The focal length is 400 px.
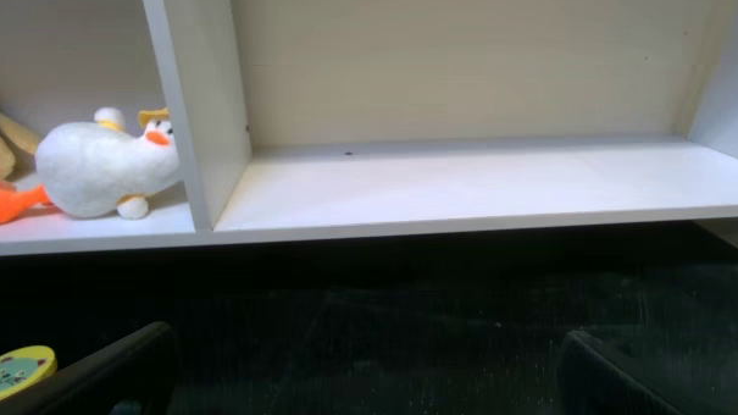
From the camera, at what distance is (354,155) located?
447mm

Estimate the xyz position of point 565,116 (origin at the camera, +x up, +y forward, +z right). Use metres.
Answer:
(0.113, 0.495, 0.244)

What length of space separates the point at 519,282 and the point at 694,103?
348 mm

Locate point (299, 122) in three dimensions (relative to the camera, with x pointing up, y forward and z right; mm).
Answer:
(99, 467, -81)

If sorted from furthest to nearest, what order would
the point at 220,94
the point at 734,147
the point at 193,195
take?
the point at 734,147 → the point at 220,94 → the point at 193,195

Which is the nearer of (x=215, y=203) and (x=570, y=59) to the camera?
(x=215, y=203)

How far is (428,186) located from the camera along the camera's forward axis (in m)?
0.375

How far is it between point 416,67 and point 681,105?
13.57 inches

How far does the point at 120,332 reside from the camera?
33.7cm

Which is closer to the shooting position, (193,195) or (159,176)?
(193,195)

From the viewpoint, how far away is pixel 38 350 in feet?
0.972

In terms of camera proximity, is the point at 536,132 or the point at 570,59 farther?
the point at 536,132

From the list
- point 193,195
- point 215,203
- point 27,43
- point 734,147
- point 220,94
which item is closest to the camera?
point 193,195

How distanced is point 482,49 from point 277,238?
0.316 meters

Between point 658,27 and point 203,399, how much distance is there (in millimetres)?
590

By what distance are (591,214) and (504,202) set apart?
0.069 metres

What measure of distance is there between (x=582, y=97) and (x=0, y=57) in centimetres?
63.9

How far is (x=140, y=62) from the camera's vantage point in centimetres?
41.7

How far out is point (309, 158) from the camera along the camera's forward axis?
44.1 centimetres

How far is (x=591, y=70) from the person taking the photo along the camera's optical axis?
47.1cm

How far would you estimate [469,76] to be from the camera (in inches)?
18.17

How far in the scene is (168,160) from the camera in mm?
313

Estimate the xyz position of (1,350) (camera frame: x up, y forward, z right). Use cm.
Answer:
(-11.7, 32.3, -30.0)
